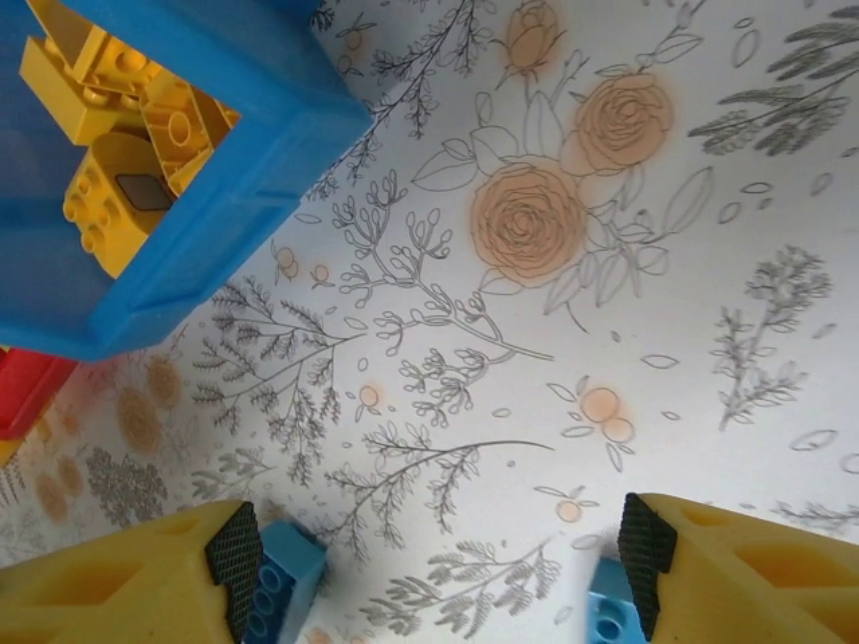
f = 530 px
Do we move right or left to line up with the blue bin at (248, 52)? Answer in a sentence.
Horizontally, the blue bin at (248, 52) is offset from the gripper to the left.

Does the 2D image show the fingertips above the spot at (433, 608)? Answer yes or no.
Yes.

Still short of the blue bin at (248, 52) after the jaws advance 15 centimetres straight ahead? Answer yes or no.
no

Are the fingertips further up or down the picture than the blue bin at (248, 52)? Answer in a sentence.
The fingertips are further down in the picture.

